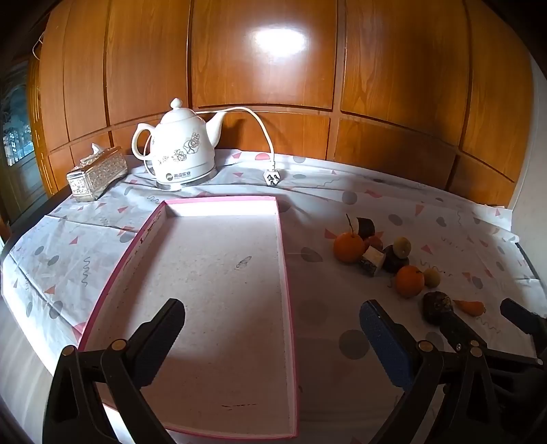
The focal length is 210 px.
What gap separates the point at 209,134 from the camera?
1.311 feet

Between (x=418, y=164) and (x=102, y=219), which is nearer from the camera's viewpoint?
(x=102, y=219)

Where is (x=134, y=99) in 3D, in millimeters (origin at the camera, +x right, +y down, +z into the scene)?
(-440, -445, 454)

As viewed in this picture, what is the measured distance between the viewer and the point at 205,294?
0.676 ft

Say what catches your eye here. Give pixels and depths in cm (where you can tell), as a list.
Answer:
- pink tray (281, 273)
- white floral kettle (181, 150): 37.1 cm
- silvery tissue box (96, 173): 38.9 cm

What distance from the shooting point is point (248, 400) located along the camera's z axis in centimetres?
12.6

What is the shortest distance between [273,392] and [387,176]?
21.00 inches

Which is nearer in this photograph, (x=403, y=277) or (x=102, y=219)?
(x=403, y=277)

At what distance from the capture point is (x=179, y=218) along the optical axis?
31.6cm

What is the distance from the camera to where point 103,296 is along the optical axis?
0.158 m

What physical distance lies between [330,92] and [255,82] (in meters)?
0.183

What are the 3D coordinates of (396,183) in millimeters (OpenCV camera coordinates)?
(330, -146, 473)

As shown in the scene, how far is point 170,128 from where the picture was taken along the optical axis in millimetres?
352

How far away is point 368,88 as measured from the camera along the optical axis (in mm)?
368

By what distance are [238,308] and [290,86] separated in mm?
485

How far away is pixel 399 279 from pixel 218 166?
473mm

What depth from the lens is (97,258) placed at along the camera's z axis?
24.1 centimetres

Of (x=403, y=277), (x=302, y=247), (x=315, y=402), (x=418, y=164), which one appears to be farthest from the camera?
(x=418, y=164)
